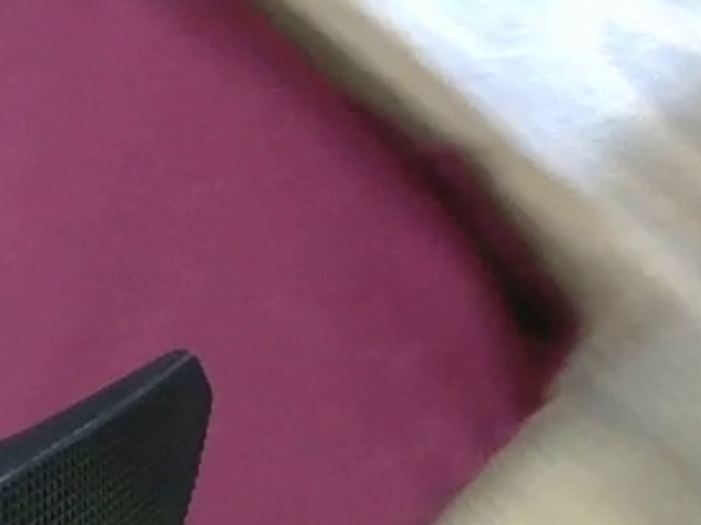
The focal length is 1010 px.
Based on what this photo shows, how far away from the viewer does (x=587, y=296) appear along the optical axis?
7.46 inches

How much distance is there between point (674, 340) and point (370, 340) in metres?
0.06

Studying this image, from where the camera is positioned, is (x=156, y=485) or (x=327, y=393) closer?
(x=156, y=485)

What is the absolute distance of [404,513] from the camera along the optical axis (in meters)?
0.22

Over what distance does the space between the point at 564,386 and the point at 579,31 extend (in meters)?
0.07

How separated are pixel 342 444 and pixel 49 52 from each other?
0.389 feet

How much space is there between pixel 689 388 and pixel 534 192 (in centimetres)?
4.7

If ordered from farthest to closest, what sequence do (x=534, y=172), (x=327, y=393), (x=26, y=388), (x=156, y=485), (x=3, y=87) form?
(x=26, y=388) → (x=3, y=87) → (x=327, y=393) → (x=534, y=172) → (x=156, y=485)

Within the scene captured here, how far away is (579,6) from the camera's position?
17.0 cm

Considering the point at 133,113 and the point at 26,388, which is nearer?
the point at 133,113

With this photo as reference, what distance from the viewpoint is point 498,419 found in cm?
19.5

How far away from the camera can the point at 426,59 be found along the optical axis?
0.641 feet

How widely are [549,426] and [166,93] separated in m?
0.11

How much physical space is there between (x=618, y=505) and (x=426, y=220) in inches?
2.81

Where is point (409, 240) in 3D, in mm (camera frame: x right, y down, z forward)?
(12, -4, 195)

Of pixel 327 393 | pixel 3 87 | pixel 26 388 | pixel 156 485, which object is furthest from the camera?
pixel 26 388

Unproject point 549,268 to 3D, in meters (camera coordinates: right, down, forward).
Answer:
(0.039, 0.001, 0.193)

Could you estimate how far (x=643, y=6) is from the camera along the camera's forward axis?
0.16 meters

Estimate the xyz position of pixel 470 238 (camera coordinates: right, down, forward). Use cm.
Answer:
(2.4, -0.5, 20.2)

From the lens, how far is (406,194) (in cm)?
19.5

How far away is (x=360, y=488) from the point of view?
229mm

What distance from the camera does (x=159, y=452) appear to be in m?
0.14

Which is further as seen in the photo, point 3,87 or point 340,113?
point 3,87
